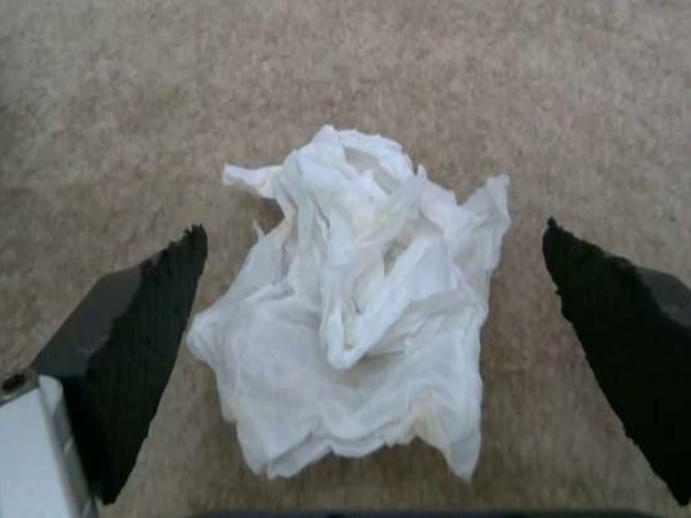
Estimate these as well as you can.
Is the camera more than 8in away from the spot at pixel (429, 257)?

Nope.

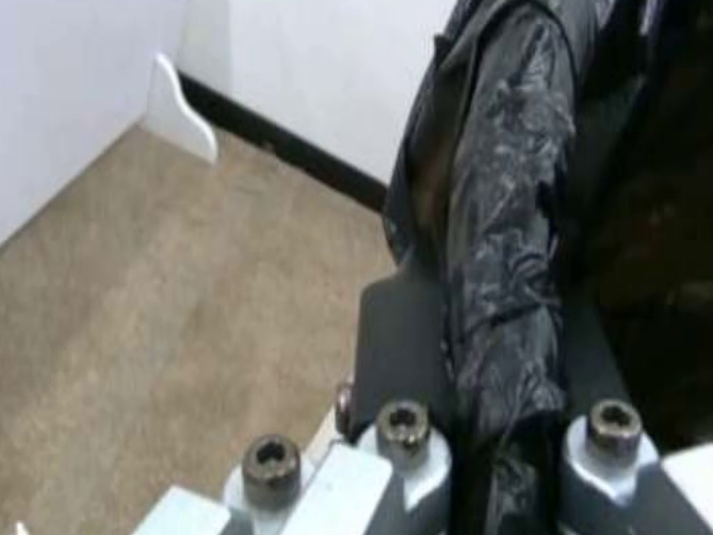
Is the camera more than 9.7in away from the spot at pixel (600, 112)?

Nope.

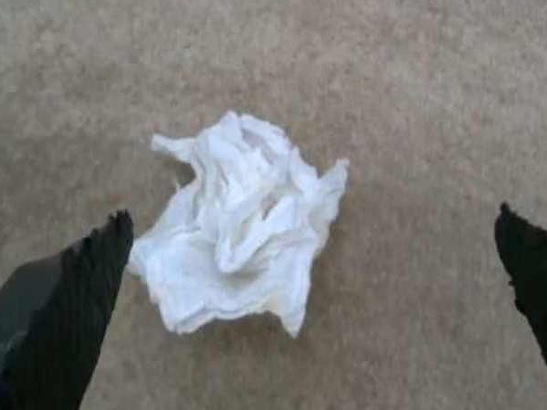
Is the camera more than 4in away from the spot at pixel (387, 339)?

Yep.

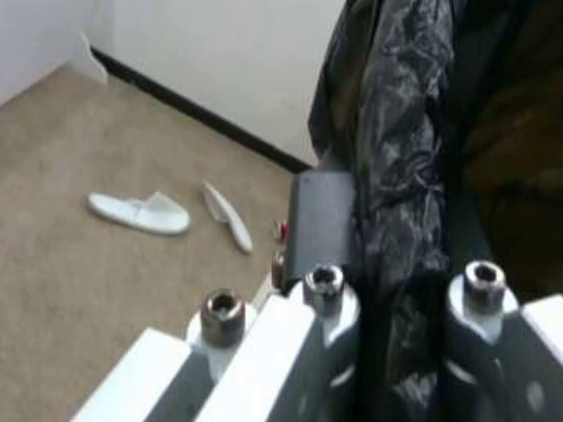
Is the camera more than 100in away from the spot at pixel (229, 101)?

Nope.

